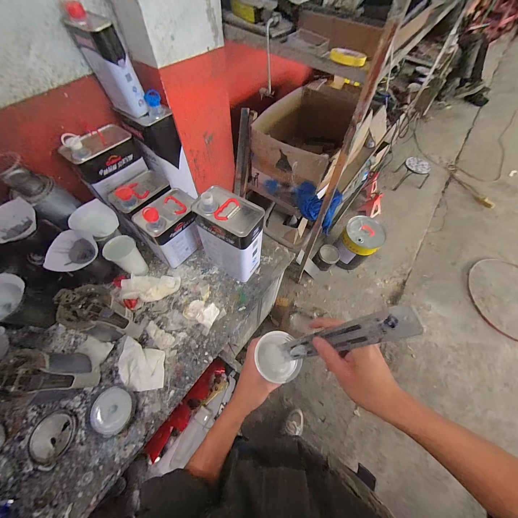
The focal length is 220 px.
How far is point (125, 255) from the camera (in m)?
0.62
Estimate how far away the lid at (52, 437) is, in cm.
50.6
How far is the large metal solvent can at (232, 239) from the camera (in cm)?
64.2
